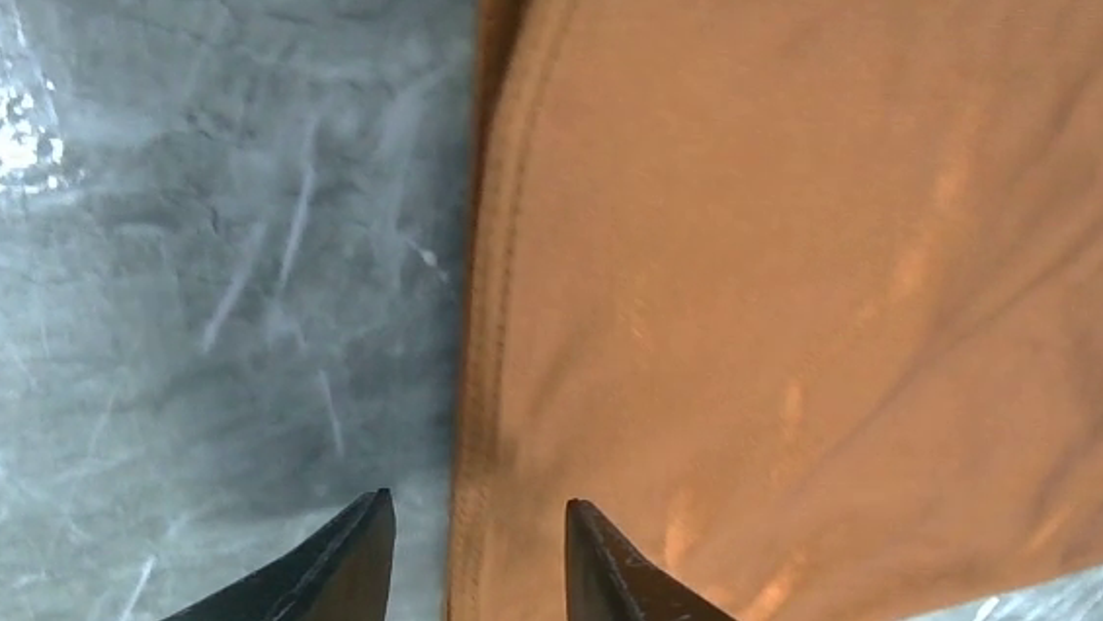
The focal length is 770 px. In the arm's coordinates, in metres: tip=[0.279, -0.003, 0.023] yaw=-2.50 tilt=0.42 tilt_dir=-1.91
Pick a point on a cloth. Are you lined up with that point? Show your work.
Cloth: pixel (803, 307)
Where the gripper would land: (458, 471)
Gap right in the picture ~ 0.078 m
Gap up in the picture ~ 0.026 m
Picture right, in the arm's axes = (cos(yaw), sin(yaw)) = (cos(-2.50), sin(-2.50)) = (-0.801, -0.598)
Picture up, in the arm's axes = (-sin(yaw), cos(yaw)) = (0.598, -0.801)
Move = gap right * picture right + gap up * picture up = 0.078 * (-0.801, -0.598) + 0.026 * (0.598, -0.801) = (-0.047, -0.067) m
Target = tip + move = (0.279, -0.003) + (-0.047, -0.067) = (0.232, -0.070) m
Distance to move = sqrt((-0.047)**2 + (-0.067)**2) = 0.082 m
Lined up (within 0.02 m)? 0.082 >= 0.02, so no
